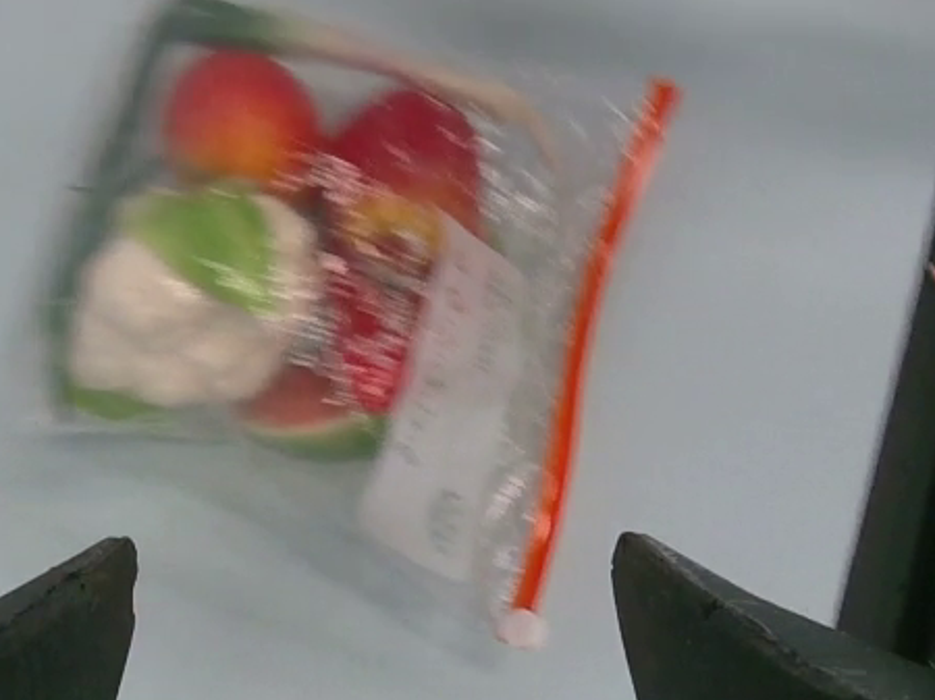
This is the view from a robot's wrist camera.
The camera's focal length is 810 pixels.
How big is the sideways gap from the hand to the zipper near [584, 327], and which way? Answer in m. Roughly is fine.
Right by 0.10 metres.
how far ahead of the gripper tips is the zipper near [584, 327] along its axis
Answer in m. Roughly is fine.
Roughly 0.21 metres.
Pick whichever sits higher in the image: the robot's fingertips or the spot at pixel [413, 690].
The robot's fingertips.
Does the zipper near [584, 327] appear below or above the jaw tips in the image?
Above.
